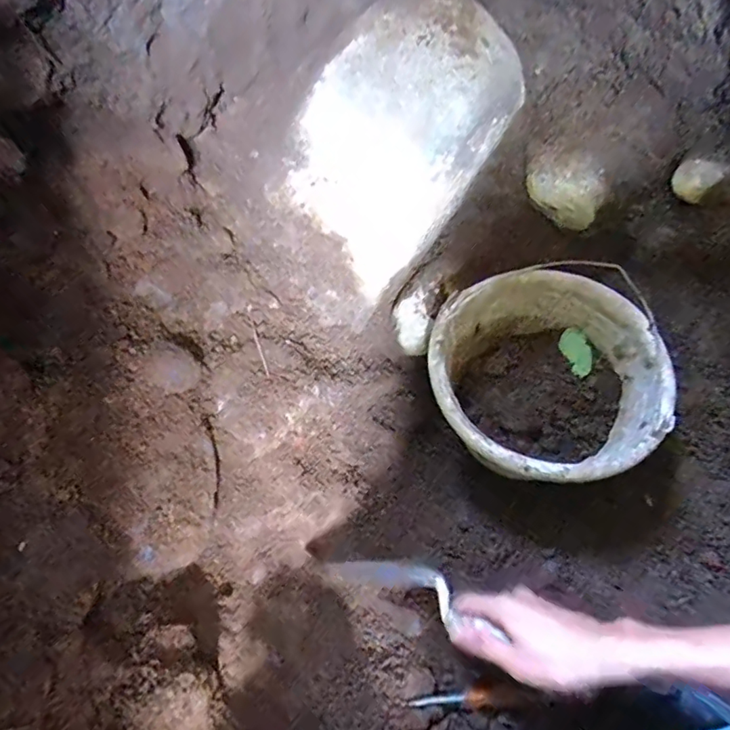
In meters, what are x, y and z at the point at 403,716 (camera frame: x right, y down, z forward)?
(0.037, 0.334, 0.498)

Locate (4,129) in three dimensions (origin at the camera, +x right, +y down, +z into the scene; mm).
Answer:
(-309, -202, 449)

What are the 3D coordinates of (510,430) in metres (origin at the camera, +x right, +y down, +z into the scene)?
(0.174, 0.078, 0.623)

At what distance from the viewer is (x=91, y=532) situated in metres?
0.424

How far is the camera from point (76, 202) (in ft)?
1.663

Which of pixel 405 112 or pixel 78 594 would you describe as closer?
pixel 78 594

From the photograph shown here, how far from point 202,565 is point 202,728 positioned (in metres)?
0.151

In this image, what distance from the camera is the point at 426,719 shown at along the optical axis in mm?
499

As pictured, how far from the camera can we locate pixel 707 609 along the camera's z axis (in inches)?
21.09

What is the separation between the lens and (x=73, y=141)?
493mm

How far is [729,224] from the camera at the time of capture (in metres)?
0.596

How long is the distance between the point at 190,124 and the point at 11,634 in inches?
19.86

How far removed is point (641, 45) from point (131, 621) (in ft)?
2.757

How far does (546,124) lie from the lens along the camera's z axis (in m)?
0.653

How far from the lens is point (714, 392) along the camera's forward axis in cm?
61.1

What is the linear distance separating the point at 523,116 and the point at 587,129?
0.276 feet

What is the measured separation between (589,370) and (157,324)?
48.5 centimetres

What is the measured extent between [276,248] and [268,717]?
0.509 metres

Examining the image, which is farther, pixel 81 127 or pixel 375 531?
pixel 375 531

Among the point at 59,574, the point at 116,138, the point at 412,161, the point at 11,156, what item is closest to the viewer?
the point at 59,574

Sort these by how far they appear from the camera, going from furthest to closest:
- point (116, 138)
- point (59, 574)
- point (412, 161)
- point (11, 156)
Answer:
point (412, 161) → point (116, 138) → point (11, 156) → point (59, 574)

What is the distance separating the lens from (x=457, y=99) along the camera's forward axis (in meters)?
0.552

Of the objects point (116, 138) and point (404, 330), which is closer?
point (116, 138)
